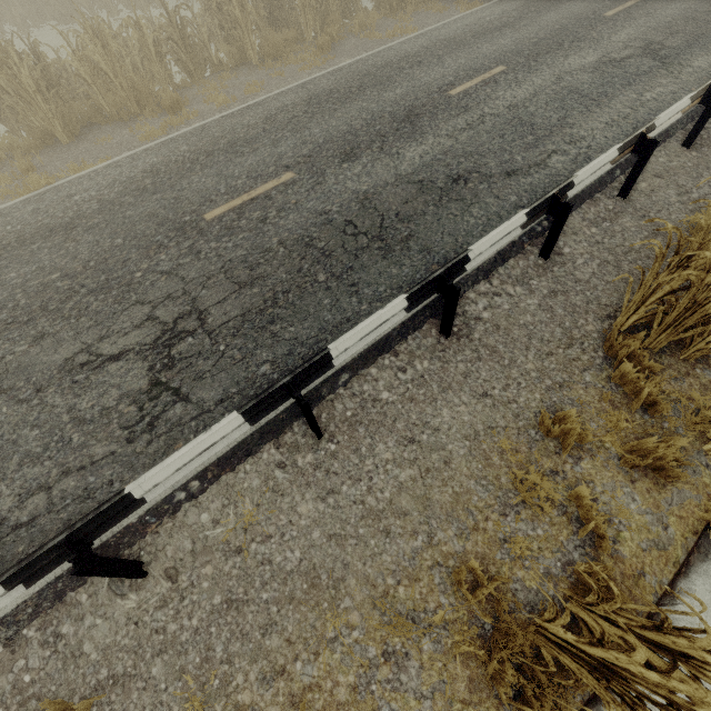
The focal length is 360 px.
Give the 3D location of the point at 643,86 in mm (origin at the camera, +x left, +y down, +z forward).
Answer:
(-5832, -5450, 7191)

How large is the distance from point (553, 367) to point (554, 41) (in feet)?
30.5

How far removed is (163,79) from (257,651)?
12.5 m

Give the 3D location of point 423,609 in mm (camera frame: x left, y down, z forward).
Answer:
(-578, 2146, 3006)

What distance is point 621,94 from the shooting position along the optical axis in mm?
7062

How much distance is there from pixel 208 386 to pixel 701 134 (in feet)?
30.6

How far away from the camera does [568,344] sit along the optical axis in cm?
429

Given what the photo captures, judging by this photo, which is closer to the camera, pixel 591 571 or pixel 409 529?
pixel 591 571

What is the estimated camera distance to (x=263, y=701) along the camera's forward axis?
9.10ft

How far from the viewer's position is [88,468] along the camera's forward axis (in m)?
3.74

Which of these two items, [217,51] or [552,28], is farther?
[217,51]

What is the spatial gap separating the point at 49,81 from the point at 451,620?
12759mm

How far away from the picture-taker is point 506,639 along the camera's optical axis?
8.60ft

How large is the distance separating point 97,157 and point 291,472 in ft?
28.9

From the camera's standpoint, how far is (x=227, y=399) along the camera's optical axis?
407 cm

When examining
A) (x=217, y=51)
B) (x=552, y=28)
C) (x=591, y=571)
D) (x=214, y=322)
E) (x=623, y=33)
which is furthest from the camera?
(x=217, y=51)

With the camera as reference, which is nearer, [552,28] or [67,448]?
[67,448]

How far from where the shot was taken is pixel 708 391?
384 cm

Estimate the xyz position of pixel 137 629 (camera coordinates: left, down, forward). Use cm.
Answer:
(190, 239, 310)

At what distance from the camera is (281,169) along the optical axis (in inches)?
256

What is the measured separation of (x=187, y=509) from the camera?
3.57m

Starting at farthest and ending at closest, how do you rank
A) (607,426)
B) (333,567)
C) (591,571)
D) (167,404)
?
(167,404), (607,426), (333,567), (591,571)

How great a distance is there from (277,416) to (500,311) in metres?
3.12
